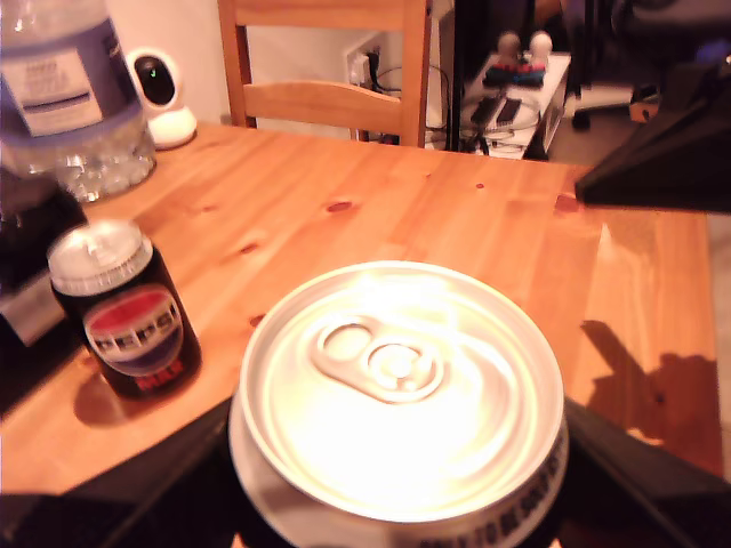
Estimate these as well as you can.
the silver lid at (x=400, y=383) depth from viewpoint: 8.5 centimeters
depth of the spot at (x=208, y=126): 75.4 centimeters
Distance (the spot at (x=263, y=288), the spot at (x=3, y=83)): 33.0 centimeters
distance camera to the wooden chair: 123.0 centimeters
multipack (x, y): No multipack in view
